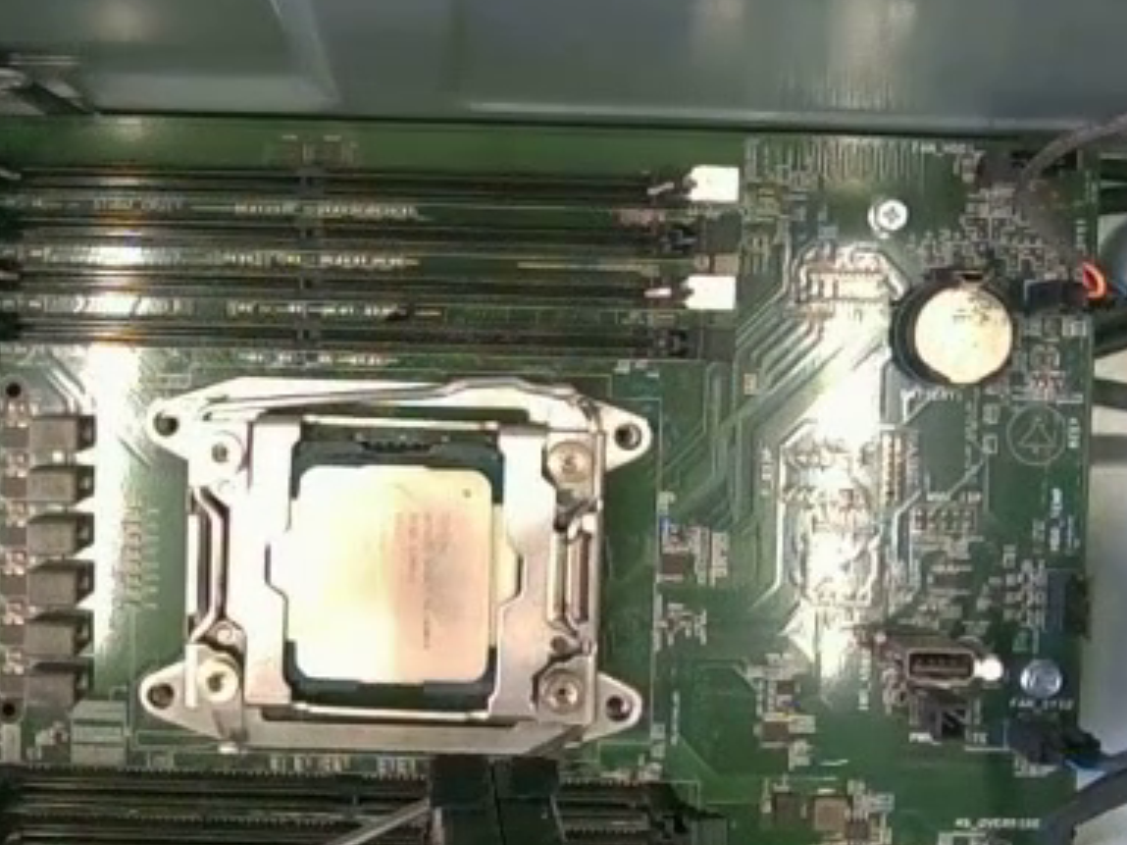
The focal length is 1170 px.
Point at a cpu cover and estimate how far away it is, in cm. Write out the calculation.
Pixel: (242, 584)
Edge pixels: (189, 561), (598, 570)
Apparent span = √((598 - 189)² + (570 - 561)²) = 409 px
Actual span ≈ 8.2 cm
Depth = focal length · actual span / apparent span = 1170 · 8.2 / 409 = 23.5 cm
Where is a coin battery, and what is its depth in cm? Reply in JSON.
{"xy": [951, 334], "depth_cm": 23.2}
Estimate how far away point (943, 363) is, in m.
0.232
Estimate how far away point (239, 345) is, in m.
0.237
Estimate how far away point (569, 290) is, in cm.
23.5
